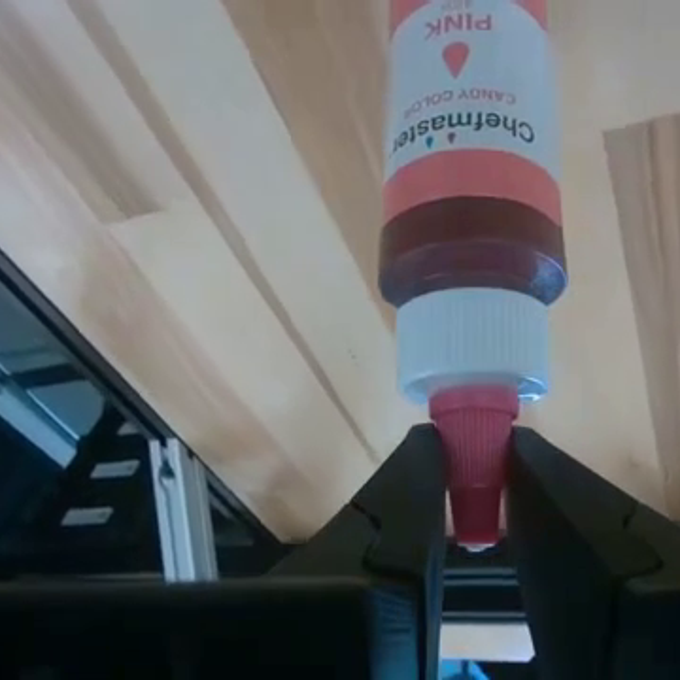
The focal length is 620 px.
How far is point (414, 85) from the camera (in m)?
0.115
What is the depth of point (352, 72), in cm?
17.4
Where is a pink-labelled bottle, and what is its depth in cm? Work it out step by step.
Pixel: (473, 276)
Edge pixels: (380, 274), (565, 274)
Size in pixels = 565 - 380 = 185 px
Physical size ≈ 3.3 cm
Distance from the camera = focal length · physical size / size in pixels = 620 · 3.3 / 185 = 11.1 cm
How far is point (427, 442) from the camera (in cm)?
9.7
